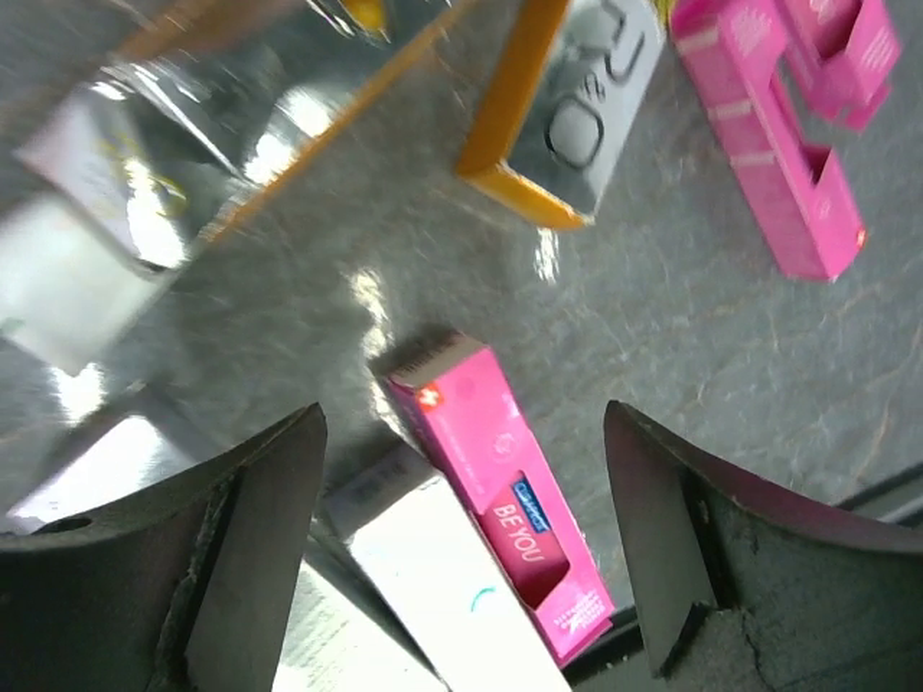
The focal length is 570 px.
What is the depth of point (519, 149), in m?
0.205
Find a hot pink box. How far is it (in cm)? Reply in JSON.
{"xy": [506, 496], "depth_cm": 24.4}
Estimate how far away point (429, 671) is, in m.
0.230
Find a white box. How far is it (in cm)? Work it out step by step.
Position in the image: (433, 577)
Edges: (403, 620), (495, 561)
Size in pixels = sqrt((495 - 403)^2 + (620 - 561)^2) = 109 px
Actual size ≈ 4.3 cm
Depth = focal length * actual size / size in pixels = 570 * 4.3 / 109 = 22.5 cm
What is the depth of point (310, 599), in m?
0.201
